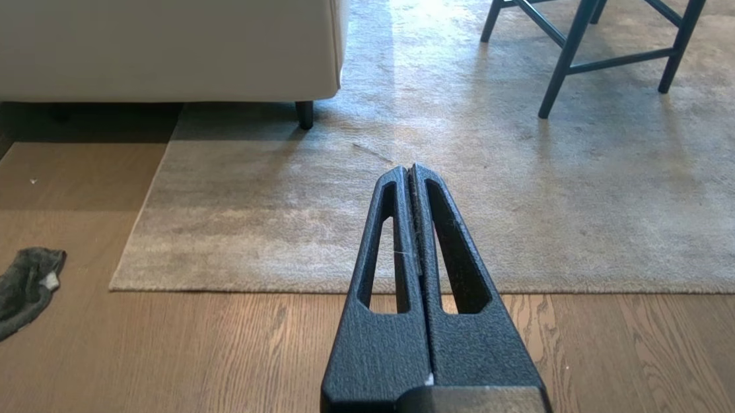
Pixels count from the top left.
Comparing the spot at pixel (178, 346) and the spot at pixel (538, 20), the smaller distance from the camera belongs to the spot at pixel (178, 346).
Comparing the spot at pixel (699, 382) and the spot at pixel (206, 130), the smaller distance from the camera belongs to the spot at pixel (699, 382).
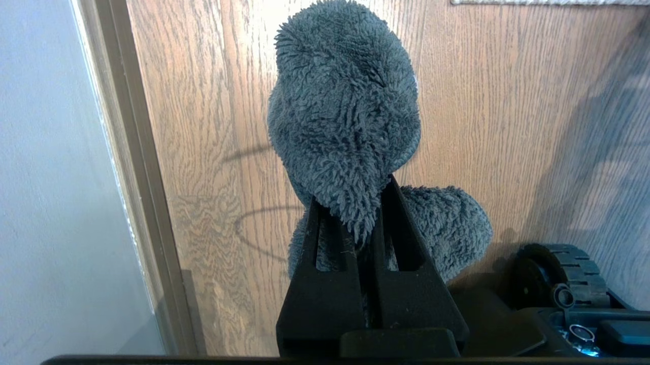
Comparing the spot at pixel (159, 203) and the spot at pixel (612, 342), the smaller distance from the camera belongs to the spot at pixel (612, 342).
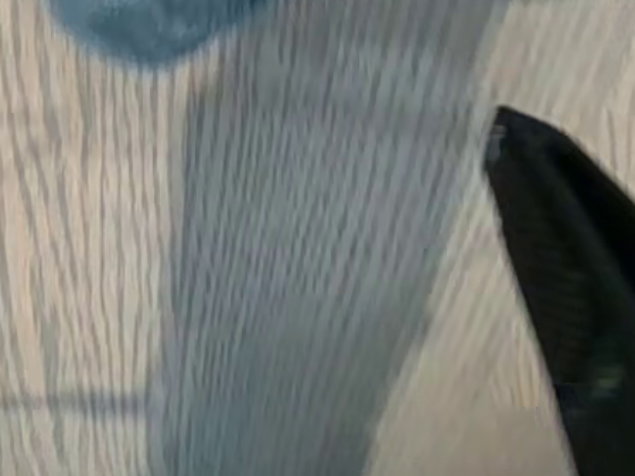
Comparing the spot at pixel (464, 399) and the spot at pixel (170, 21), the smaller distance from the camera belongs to the spot at pixel (170, 21).
